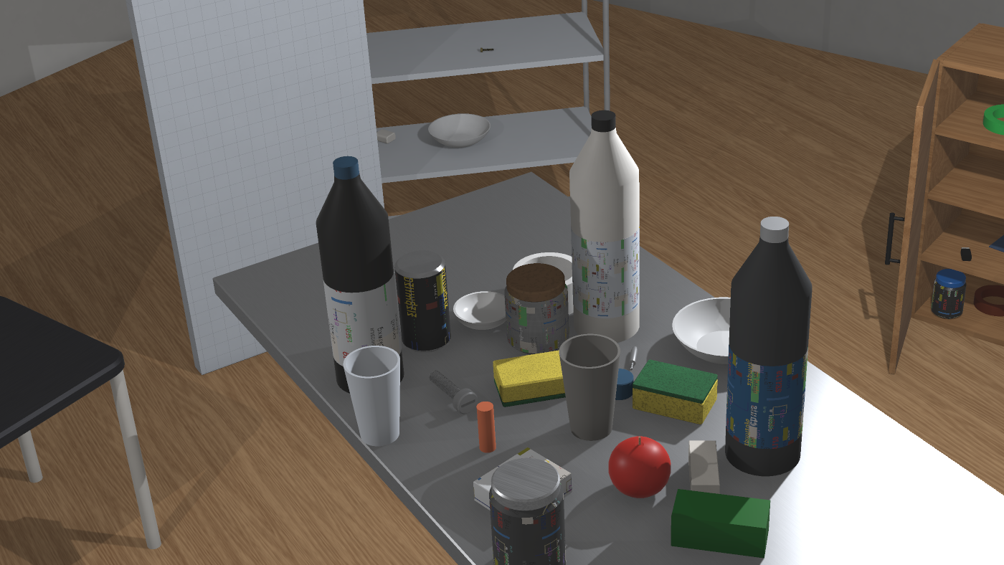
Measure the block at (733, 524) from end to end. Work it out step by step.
Actual size ≈ 10.3 cm
Endpoints: (671, 517), (768, 529)
Size in the image = √((768 − 671)² + (529 − 517)²) = 98 px
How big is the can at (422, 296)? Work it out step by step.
Actual size ≈ 13.3 cm
Endpoints: (418, 251), (428, 351)
Size in the image = √((428 − 418)² + (351 − 251)²) = 100 px
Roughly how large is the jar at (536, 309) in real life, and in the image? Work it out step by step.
Actual size ≈ 11.7 cm
Endpoints: (535, 263), (538, 352)
Size in the image = √((538 − 535)² + (352 − 263)²) = 89 px
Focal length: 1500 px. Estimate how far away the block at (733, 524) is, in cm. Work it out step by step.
Depth = focal length × actual size ÷ size in the image = 1500 × 10.3 ÷ 98 = 157.7 cm
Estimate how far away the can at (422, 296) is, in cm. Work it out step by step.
Depth = focal length × actual size ÷ size in the image = 1500 × 13.3 ÷ 100 = 199.5 cm
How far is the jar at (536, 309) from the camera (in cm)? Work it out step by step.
Depth = focal length × actual size ÷ size in the image = 1500 × 11.7 ÷ 89 = 197.2 cm
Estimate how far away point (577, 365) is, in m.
1.815
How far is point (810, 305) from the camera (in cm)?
164.6
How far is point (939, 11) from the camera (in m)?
4.685
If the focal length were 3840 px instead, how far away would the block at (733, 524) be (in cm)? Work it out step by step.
Depth = focal length × actual size ÷ size in the image = 3840 × 10.3 ÷ 98 = 403.6 cm
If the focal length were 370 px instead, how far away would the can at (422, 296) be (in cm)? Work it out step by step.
Depth = focal length × actual size ÷ size in the image = 370 × 13.3 ÷ 100 = 49.2 cm
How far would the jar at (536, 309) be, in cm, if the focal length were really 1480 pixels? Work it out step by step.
Depth = focal length × actual size ÷ size in the image = 1480 × 11.7 ÷ 89 = 194.6 cm
